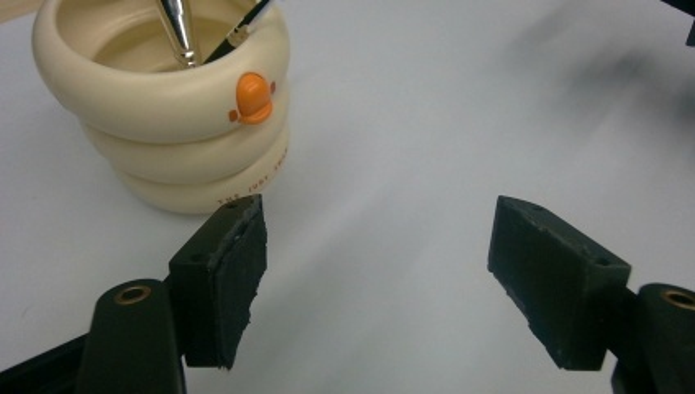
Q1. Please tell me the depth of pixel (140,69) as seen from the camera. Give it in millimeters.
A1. About 203 millimeters from the camera.

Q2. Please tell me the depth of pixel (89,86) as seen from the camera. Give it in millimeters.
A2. About 126 millimeters from the camera.

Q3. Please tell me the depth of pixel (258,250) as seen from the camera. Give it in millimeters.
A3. About 96 millimeters from the camera.

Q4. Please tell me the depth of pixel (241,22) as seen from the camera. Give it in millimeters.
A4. About 142 millimeters from the camera.

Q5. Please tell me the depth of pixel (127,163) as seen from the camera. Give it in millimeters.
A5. About 158 millimeters from the camera.

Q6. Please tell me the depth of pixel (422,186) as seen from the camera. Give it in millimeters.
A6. About 245 millimeters from the camera.

